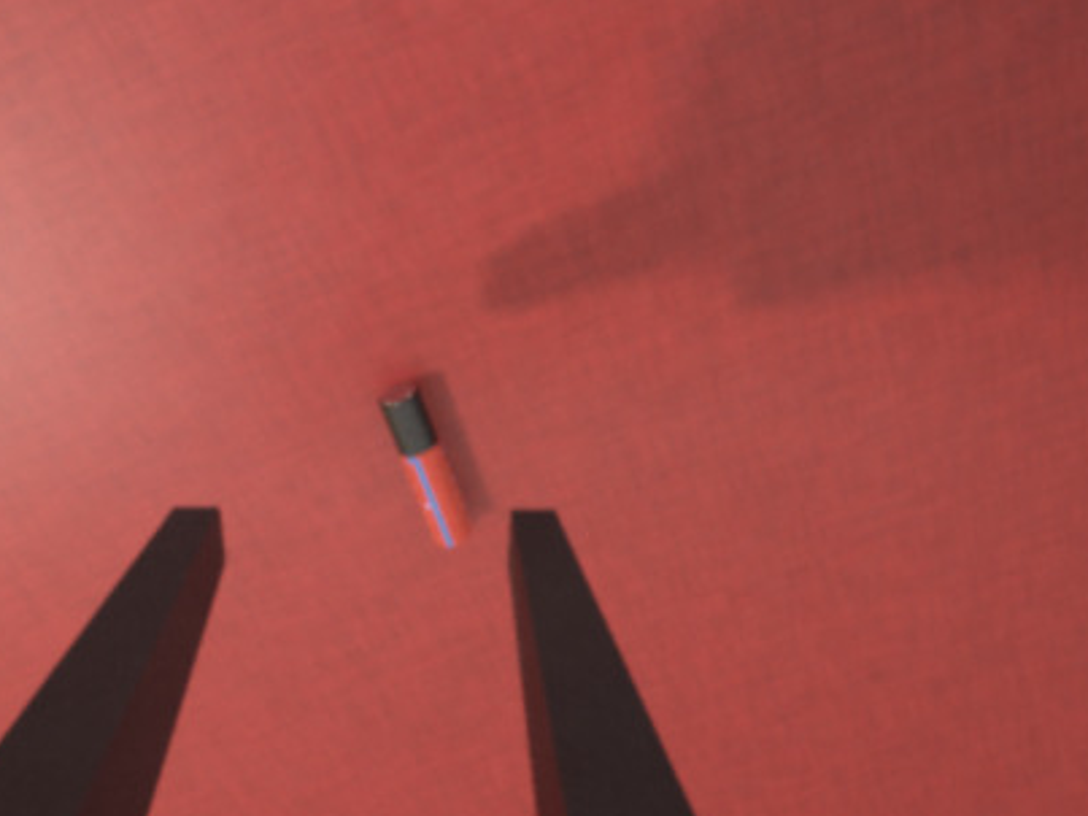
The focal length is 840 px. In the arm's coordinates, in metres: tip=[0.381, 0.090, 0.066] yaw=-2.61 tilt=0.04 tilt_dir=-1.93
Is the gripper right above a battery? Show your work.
Battery: pixel (425, 463)
Spot straight below the gripper: (377, 373)
Gap right in the picture ≈ 0.012 m
Gap up in the picture ≈ -0.020 m
Picture right, in the arm's axes = (cos(yaw), sin(yaw)) = (cos(-2.61), sin(-2.61)) = (-0.862, -0.507)
Picture up, in the arm's axes = (-sin(yaw), cos(yaw)) = (0.507, -0.862)
Move = gap right × picture right + gap up × picture up = 0.012 × (-0.862, -0.507) + (-0.020) × (0.507, -0.862) = (-0.020, 0.011) m
Target = tip + move = (0.381, 0.090) + (-0.020, 0.011) = (0.361, 0.101) m
Length of the move = √((-0.020)² + 0.011²) = 0.023 m
Lined up (within 0.02 m)? 0.023 ≥ 0.02, so no
